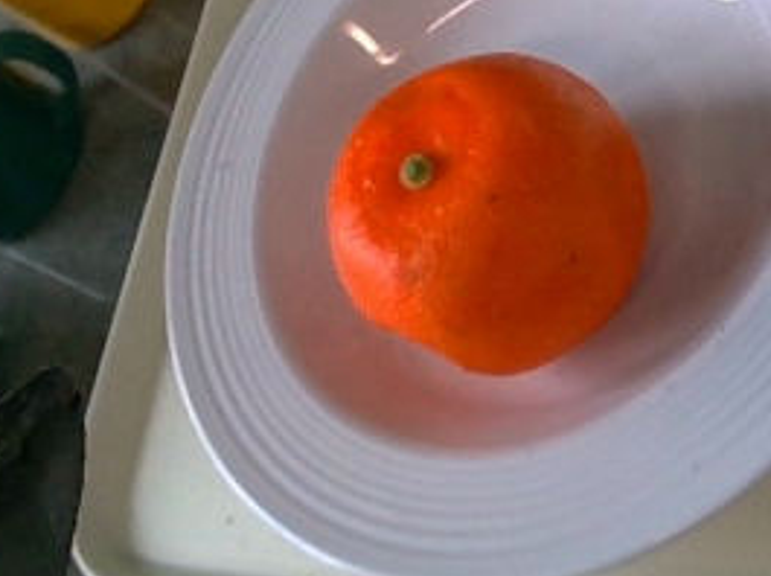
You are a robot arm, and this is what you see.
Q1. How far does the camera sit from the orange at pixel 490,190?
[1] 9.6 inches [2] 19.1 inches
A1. 1

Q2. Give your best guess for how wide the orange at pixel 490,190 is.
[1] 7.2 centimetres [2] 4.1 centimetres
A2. 1

